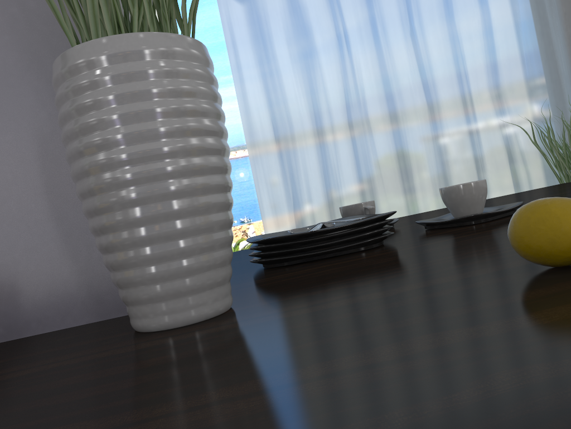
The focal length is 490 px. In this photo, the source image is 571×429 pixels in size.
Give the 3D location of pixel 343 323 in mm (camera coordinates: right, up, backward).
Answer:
(38, -71, -324)

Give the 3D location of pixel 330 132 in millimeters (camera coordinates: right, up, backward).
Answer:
(327, 599, -3602)

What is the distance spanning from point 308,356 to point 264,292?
0.85 feet

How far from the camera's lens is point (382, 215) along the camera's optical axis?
0.73 metres

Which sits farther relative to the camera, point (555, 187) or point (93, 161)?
point (555, 187)

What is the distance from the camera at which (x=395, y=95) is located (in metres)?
3.65

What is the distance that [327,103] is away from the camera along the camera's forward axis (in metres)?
3.61

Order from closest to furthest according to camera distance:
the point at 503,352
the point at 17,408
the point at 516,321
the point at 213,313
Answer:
the point at 503,352, the point at 516,321, the point at 17,408, the point at 213,313

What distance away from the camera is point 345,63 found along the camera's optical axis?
3595 mm

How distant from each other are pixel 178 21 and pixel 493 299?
0.37 m

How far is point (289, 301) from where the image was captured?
442 mm

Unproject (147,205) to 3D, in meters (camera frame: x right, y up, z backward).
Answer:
(-0.11, 0.01, -0.40)

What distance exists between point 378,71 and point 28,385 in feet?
11.7

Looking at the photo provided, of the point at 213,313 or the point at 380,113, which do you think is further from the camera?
the point at 380,113

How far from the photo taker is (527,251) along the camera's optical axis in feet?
1.16

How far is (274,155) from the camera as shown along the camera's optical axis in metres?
3.52

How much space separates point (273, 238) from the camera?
2.31ft

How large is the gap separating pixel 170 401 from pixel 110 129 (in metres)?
0.24

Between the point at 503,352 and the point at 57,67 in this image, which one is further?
the point at 57,67

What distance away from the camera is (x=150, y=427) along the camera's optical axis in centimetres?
21

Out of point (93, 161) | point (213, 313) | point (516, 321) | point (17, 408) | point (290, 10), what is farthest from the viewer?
point (290, 10)

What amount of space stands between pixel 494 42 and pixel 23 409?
4128 mm

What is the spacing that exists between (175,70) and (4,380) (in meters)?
0.27
